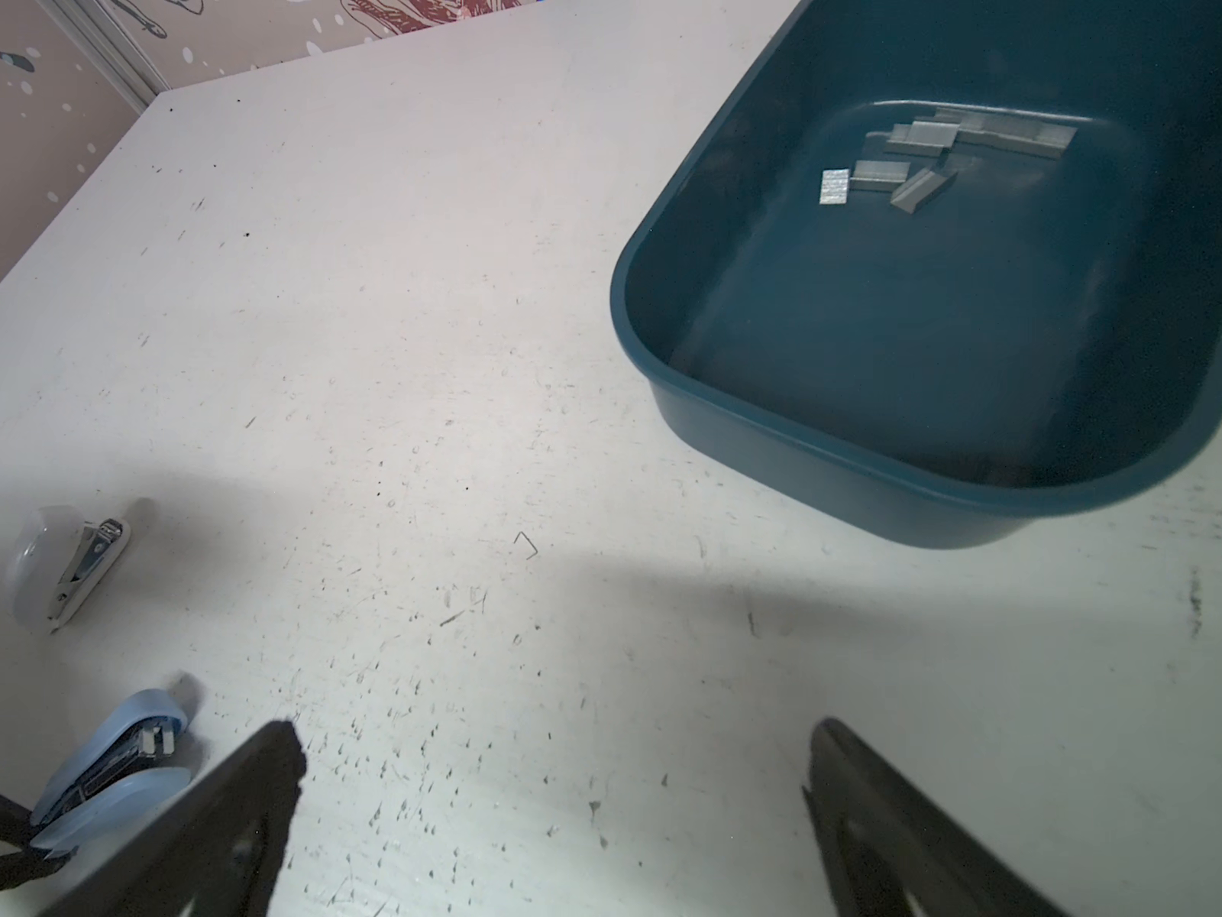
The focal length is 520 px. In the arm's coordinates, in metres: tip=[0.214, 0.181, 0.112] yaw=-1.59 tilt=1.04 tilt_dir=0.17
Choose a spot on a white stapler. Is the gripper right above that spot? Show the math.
White stapler: pixel (59, 571)
Where the gripper would land: (639, 759)
Gap right in the picture ≈ -0.296 m
Gap up in the picture ≈ 0.086 m
Picture right, in the arm's axes = (cos(yaw), sin(yaw)) = (cos(-1.59), sin(-1.59)) = (-0.019, -1.000)
Picture up, in the arm's axes = (-sin(yaw), cos(yaw)) = (1.000, -0.019)
Move = gap right × picture right + gap up × picture up = -0.296 × (-0.019, -1.000) + 0.086 × (1.000, -0.019) = (0.092, 0.294) m
Goal = tip + move = (0.214, 0.181) + (0.092, 0.294) = (0.306, 0.475) m
Length of the move = √(0.092² + 0.294²) = 0.308 m
Lined up (within 0.02 m)? 0.308 ≥ 0.02, so no
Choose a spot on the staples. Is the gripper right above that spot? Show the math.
Staples: pixel (935, 138)
Where the gripper would land: (639, 759)
Gap right in the picture ≈ 0.172 m
Gap up in the picture ≈ 0.245 m
Picture right, in the arm's axes = (cos(yaw), sin(yaw)) = (cos(-1.59), sin(-1.59)) = (-0.019, -1.000)
Picture up, in the arm's axes = (-sin(yaw), cos(yaw)) = (1.000, -0.019)
Move = gap right × picture right + gap up × picture up = 0.172 × (-0.019, -1.000) + 0.245 × (1.000, -0.019) = (0.242, -0.177) m
Goal = tip + move = (0.214, 0.181) + (0.242, -0.177) = (0.456, 0.004) m
Length of the move = √(0.242² + (-0.177)²) = 0.300 m
Lined up (within 0.02 m)? 0.300 ≥ 0.02, so no
